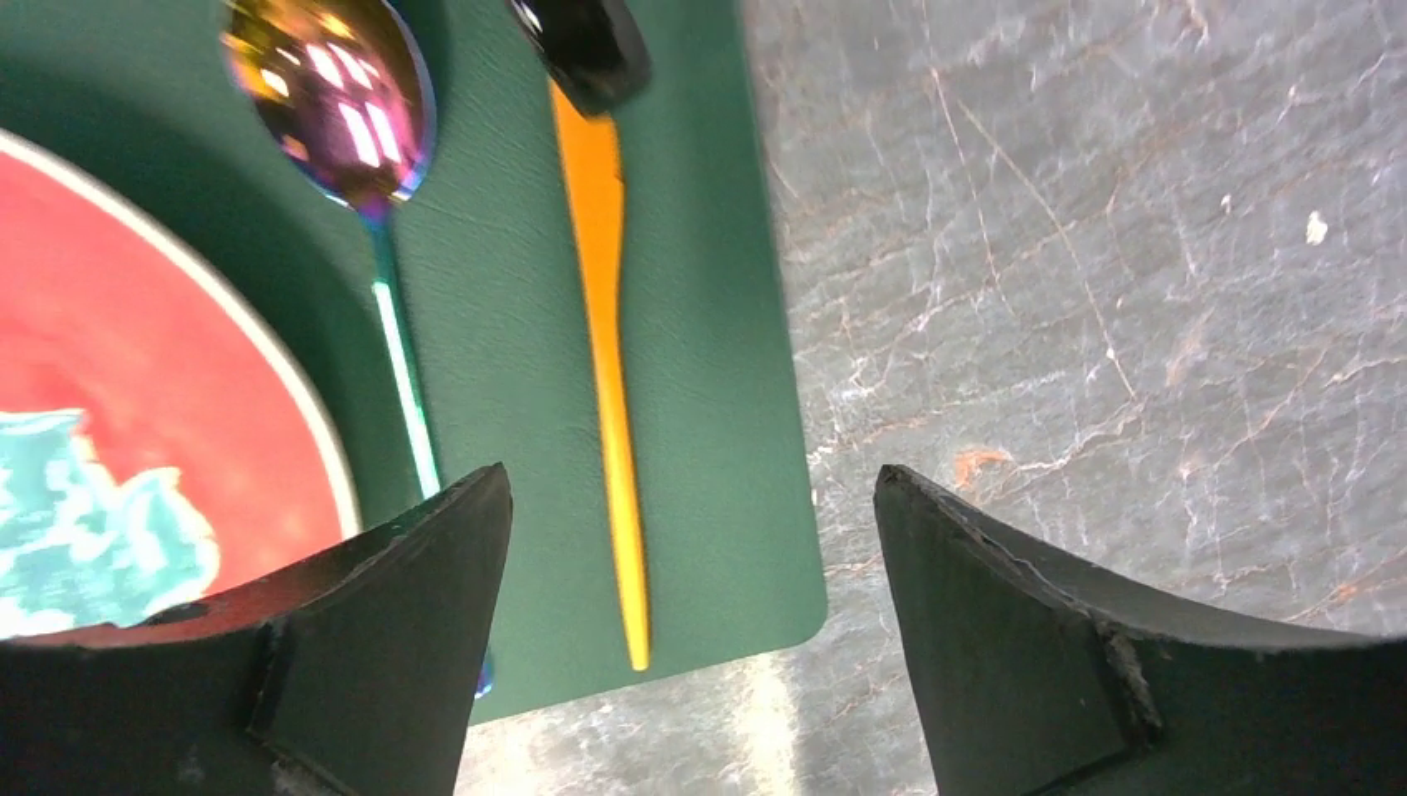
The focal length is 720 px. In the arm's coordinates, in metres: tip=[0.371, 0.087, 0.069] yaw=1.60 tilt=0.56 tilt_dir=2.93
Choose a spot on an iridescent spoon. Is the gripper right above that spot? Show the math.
Iridescent spoon: at (324, 62)
Going straight down, the gripper lands at: (663, 384)
Offset right in the image ≈ -0.070 m
Offset up in the image ≈ 0.082 m
Image right, in the arm's axes = (cos(yaw), sin(yaw)) = (cos(1.60), sin(1.60)) = (-0.029, 1.000)
Image up, in the arm's axes = (-sin(yaw), cos(yaw)) = (-1.000, -0.029)
Move = offset right × image right + offset up × image up = -0.070 × (-0.029, 1.000) + 0.082 × (-1.000, -0.029) = (-0.080, -0.072) m
Target = tip + move = (0.371, 0.087) + (-0.080, -0.072) = (0.291, 0.015) m
Length of the move = √((-0.080)² + (-0.072)²) = 0.108 m
Lined up (within 0.02 m)? 0.108 ≥ 0.02, so no
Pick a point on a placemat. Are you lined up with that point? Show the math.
Placemat: at (120, 98)
Going straight down, the gripper lands at: (663, 384)
Offset right in the image ≈ -0.123 m
Offset up in the image ≈ 0.077 m
Image right, in the arm's axes = (cos(yaw), sin(yaw)) = (cos(1.60), sin(1.60)) = (-0.029, 1.000)
Image up, in the arm's axes = (-sin(yaw), cos(yaw)) = (-1.000, -0.029)
Move = offset right × image right + offset up × image up = -0.123 × (-0.029, 1.000) + 0.077 × (-1.000, -0.029) = (-0.073, -0.125) m
Target = tip + move = (0.371, 0.087) + (-0.073, -0.125) = (0.298, -0.038) m
Length of the move = √((-0.073)² + (-0.125)²) = 0.145 m
Lined up (within 0.02 m)? 0.145 ≥ 0.02, so no
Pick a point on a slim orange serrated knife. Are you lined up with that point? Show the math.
Slim orange serrated knife: at (588, 145)
Going straight down, the gripper lands at: (663, 384)
Offset right in the image ≈ -0.018 m
Offset up in the image ≈ 0.066 m
Image right, in the arm's axes = (cos(yaw), sin(yaw)) = (cos(1.60), sin(1.60)) = (-0.029, 1.000)
Image up, in the arm's axes = (-sin(yaw), cos(yaw)) = (-1.000, -0.029)
Move = offset right × image right + offset up × image up = -0.018 × (-0.029, 1.000) + 0.066 × (-1.000, -0.029) = (-0.065, -0.020) m
Target = tip + move = (0.371, 0.087) + (-0.065, -0.020) = (0.306, 0.067) m
Length of the move = √((-0.065)² + (-0.020)²) = 0.068 m
Lined up (within 0.02 m)? 0.068 ≥ 0.02, so no
